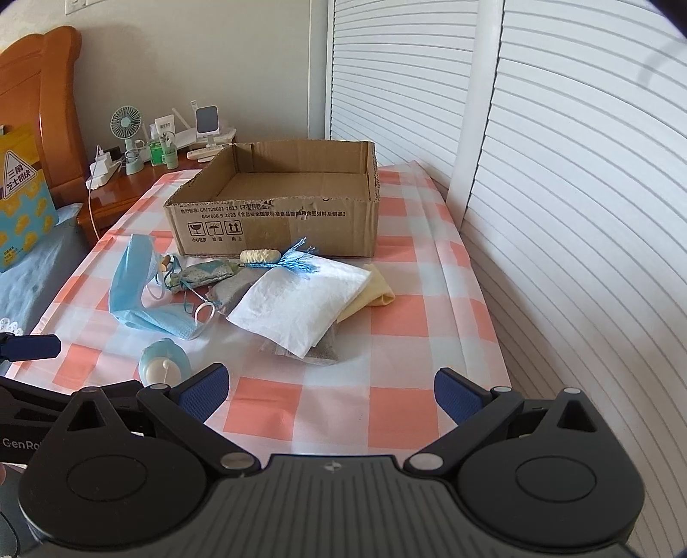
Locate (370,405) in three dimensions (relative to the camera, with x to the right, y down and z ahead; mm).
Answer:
(31, 88, 241)

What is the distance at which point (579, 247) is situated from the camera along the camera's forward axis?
0.949ft

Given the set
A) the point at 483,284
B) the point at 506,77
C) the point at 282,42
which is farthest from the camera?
the point at 282,42

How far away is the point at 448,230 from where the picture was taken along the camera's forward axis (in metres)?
0.427

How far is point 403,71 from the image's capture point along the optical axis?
56.1cm

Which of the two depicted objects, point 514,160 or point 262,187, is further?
point 262,187

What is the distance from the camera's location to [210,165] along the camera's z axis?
439 millimetres

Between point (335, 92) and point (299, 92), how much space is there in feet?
0.501

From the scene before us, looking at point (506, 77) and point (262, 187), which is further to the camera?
point (262, 187)

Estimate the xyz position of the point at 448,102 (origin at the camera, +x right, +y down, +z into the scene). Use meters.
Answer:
(0.211, -0.349, 0.476)

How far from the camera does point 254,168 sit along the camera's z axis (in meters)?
0.541

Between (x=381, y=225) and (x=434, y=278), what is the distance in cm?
12.0

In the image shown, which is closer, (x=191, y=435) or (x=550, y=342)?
(x=191, y=435)

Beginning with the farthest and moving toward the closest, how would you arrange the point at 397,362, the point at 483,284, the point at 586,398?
the point at 483,284 → the point at 397,362 → the point at 586,398

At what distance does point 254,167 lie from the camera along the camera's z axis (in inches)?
21.19

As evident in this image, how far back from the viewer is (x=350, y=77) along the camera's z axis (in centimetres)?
80.4

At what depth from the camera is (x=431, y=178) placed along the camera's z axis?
601 mm

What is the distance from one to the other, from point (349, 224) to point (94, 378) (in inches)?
12.52

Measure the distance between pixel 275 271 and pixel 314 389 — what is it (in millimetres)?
130

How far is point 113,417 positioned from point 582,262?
422mm

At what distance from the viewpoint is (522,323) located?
410mm

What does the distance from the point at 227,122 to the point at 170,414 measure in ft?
3.782

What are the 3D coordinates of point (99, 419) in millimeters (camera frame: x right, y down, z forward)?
(-62, 34, 64)
